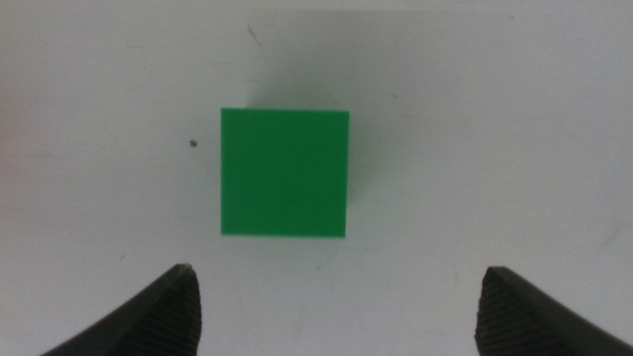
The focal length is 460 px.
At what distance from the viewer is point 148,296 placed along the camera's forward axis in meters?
0.096

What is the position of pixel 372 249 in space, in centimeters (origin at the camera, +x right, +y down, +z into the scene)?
(2.9, 3.7, 23.9)

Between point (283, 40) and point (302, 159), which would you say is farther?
point (283, 40)

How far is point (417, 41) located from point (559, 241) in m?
0.124

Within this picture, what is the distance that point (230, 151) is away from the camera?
0.596 feet

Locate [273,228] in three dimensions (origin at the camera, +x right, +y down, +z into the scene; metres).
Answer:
(-0.017, 0.020, 0.186)

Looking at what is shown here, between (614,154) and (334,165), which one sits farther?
(614,154)

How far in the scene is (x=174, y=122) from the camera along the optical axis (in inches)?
9.18

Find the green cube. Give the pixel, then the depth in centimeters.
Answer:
(284, 172), 18.2 centimeters

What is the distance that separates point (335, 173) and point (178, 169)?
9.5cm

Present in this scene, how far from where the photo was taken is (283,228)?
0.610 ft

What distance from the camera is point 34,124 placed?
0.235 m

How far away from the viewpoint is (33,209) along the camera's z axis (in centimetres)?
24.0

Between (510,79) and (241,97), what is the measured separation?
133mm

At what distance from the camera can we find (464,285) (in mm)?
241

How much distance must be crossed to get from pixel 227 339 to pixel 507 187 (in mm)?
165

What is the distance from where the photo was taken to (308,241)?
239mm
